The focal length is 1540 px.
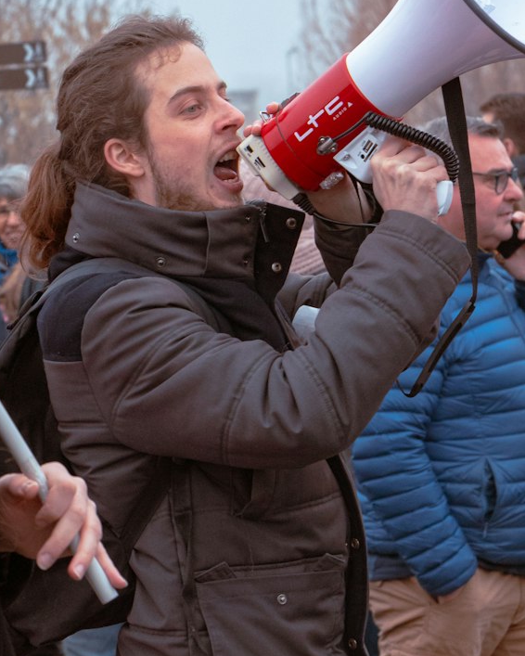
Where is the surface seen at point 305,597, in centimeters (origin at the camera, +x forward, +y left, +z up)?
(245, -7, -43)

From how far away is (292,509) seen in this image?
2466mm

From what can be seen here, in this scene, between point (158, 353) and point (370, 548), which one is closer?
point (158, 353)

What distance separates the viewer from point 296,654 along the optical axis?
2419 mm

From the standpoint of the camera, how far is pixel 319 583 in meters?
2.47

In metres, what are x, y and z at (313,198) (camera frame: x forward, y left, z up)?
(2.69, -0.09, 0.23)

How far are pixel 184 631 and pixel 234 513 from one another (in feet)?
0.66

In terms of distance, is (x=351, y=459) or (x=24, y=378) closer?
(x=24, y=378)

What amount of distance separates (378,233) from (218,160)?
401mm

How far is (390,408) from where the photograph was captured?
3707mm

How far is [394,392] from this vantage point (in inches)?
147

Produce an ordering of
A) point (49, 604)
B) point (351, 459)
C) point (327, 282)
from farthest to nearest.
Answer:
1. point (351, 459)
2. point (327, 282)
3. point (49, 604)

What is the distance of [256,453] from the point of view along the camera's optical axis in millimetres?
2301

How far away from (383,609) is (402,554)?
0.22 m

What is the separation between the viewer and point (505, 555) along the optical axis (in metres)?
3.71

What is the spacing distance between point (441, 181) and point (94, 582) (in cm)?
105

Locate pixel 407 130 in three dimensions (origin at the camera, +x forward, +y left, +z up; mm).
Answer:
(2537, -237, 323)

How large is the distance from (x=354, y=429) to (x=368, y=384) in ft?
0.24

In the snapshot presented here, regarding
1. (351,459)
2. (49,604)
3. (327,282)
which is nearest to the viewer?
(49,604)

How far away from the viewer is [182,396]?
91.3 inches

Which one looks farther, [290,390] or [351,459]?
[351,459]

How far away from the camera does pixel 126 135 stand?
8.72 feet

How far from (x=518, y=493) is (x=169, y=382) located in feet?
5.57
